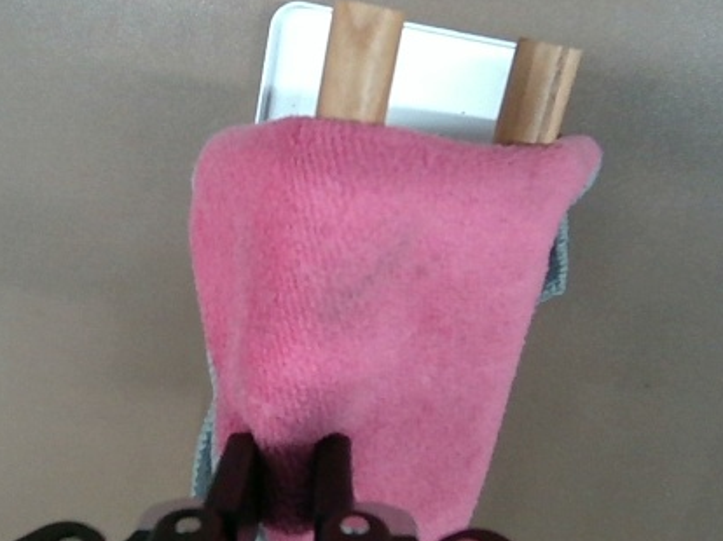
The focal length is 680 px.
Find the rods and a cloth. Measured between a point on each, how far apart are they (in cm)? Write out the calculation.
Rods: at (364, 54), depth ~ 13.3 cm
Cloth: at (376, 290), depth ~ 14.6 cm
Offset in the image plane ~ 4.7 cm
Depth offset = 14.6 - 13.3 = 1.3 cm
Straight-line distance = sqrt(offset in the image plane**2 + depth offset**2) = sqrt(4.7**2 + 1.3**2) = 4.9 cm
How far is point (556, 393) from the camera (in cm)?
29.5
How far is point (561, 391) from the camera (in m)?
0.294
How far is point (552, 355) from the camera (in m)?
0.289
